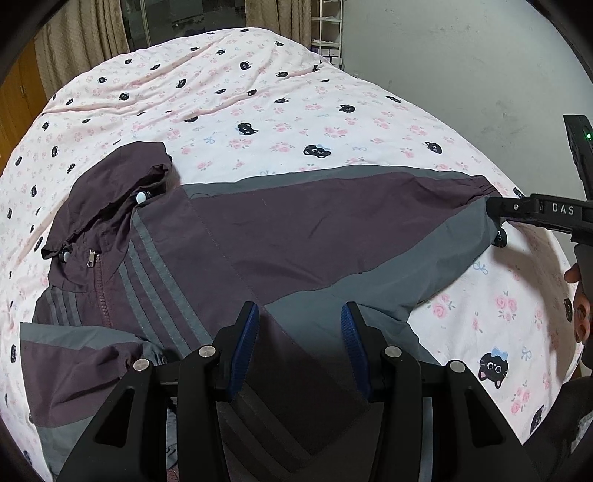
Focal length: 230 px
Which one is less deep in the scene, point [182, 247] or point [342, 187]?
Point [182, 247].
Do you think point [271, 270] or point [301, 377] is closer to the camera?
Point [301, 377].
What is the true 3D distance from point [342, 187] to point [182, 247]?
14.6 cm.
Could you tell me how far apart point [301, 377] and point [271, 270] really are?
7.6 cm.
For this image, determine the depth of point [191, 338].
13.3 cm.
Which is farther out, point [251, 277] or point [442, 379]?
Point [251, 277].
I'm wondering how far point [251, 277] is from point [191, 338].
6.1 cm.
